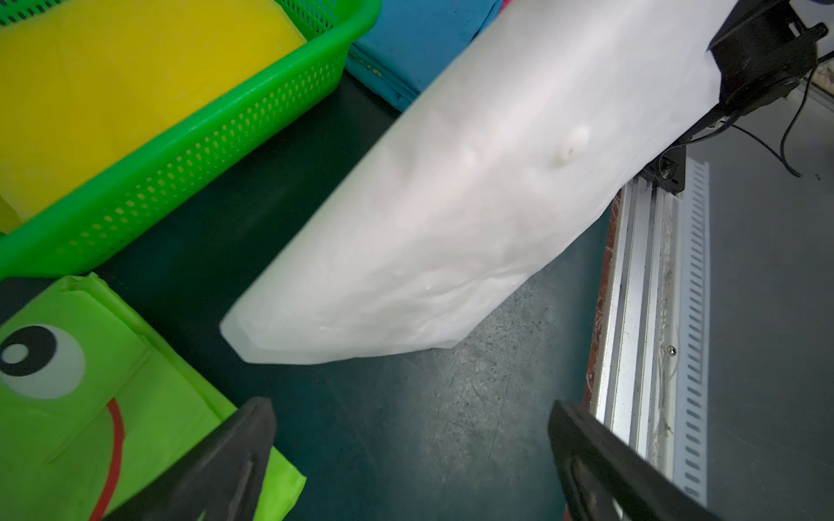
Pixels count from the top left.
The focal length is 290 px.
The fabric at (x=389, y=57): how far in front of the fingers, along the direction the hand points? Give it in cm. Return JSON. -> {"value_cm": 30.7}
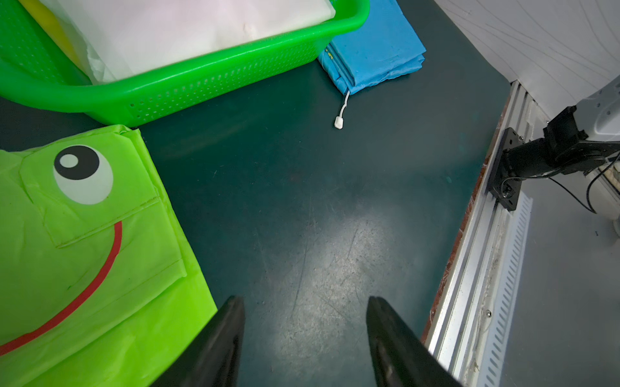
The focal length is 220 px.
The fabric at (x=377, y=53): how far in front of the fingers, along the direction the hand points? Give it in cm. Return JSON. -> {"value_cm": 36.4}
